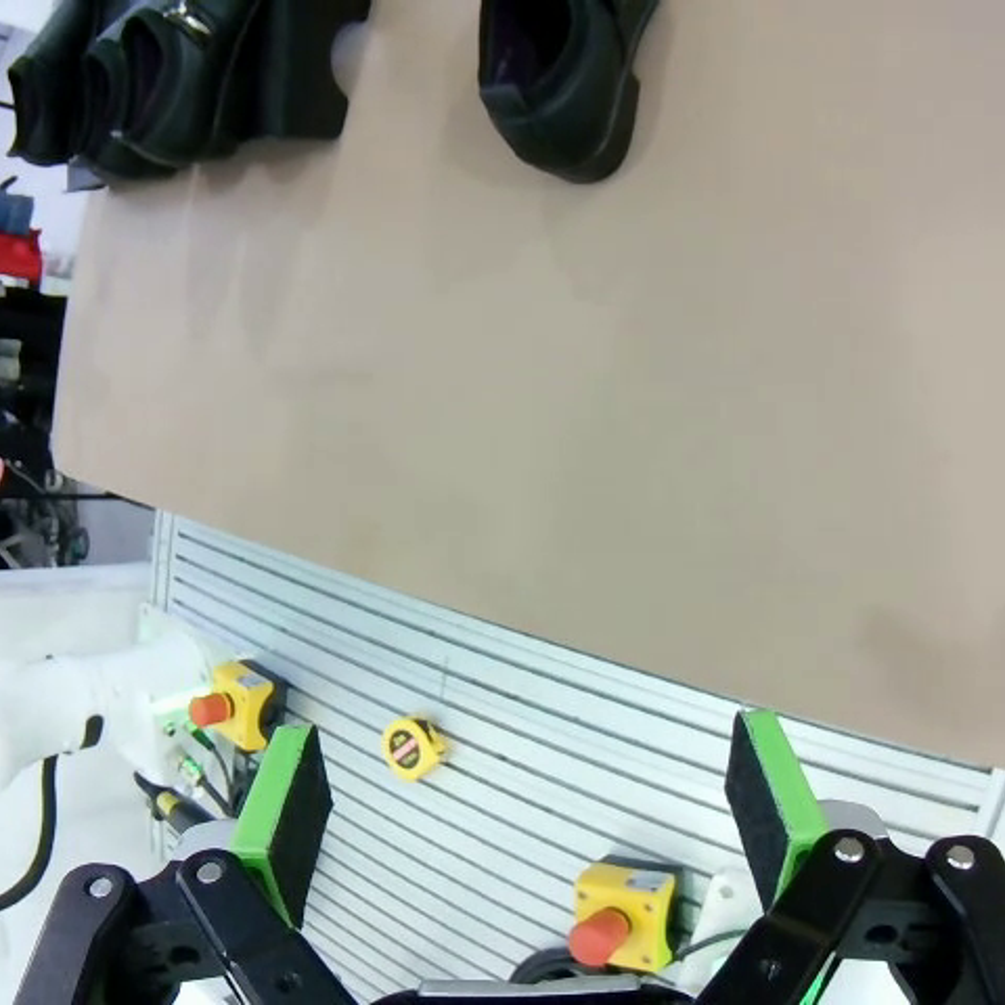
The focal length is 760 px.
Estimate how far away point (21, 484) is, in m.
2.314
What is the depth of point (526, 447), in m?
0.482
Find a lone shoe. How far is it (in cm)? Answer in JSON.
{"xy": [566, 74], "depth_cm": 36.9}
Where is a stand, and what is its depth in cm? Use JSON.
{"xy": [296, 82], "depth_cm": 51.6}
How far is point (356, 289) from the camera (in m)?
0.561
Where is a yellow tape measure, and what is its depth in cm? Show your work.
Position in the image: (407, 742)
Opposite edges: (389, 723), (434, 768)
Size in pixels = √((434 − 389)² + (768 − 723)²) = 64 px
Physical size ≈ 6.2 cm
Depth = focal length × physical size / size in pixels = 760 × 6.2 / 64 = 73.6 cm
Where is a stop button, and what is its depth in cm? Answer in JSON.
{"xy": [608, 922], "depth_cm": 52.1}
